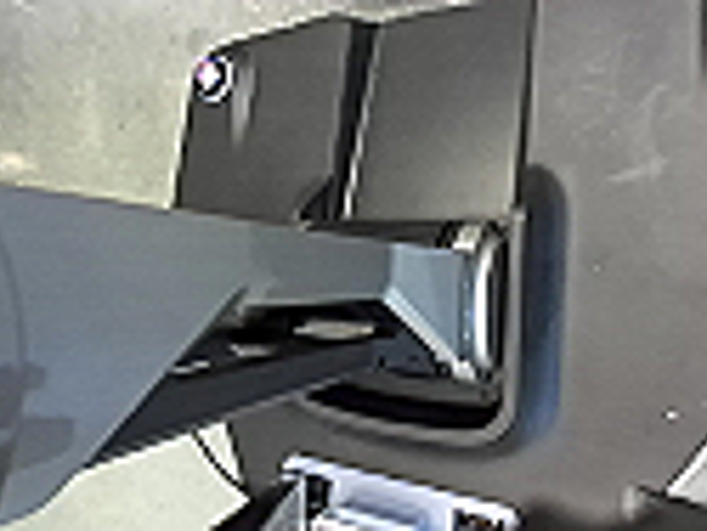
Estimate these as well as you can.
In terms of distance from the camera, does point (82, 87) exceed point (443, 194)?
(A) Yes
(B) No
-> A
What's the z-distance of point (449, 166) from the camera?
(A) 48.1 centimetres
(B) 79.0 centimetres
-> A
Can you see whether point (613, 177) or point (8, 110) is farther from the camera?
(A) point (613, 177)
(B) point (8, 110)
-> B
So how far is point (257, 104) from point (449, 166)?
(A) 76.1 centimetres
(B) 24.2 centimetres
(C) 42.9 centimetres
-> B
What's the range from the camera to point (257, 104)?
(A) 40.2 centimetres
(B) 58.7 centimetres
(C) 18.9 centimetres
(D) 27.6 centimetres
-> B
